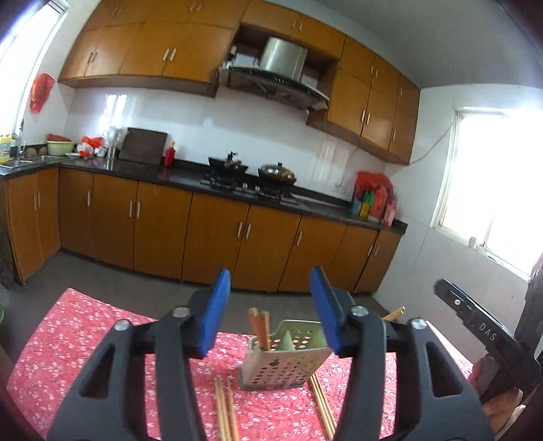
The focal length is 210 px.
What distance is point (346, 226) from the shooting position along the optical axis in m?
1.58

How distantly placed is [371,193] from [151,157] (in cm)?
211.7

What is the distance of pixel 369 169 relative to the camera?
213.1 cm

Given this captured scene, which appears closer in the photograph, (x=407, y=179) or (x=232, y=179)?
(x=232, y=179)

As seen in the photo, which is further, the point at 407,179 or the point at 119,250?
the point at 407,179

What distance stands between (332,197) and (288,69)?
1328 millimetres

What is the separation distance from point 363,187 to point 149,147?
209.0 centimetres

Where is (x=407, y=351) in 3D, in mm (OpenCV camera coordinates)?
(52, 49, 55)

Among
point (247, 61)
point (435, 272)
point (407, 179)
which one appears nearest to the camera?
point (435, 272)

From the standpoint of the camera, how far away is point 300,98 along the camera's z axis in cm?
145.6

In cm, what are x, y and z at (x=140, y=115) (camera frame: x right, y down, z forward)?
(-117.0, -95.2, 142.3)

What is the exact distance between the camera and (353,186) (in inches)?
84.24

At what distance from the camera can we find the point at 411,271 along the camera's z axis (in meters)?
1.62

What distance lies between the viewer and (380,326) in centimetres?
6.5

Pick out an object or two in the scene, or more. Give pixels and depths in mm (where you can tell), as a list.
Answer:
- red floral tablecloth (85, 339)
- perforated metal utensil holder (285, 364): 261 mm

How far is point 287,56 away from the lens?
1.29m

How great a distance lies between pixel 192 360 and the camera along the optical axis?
1.016 ft

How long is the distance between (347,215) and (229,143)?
120.0cm
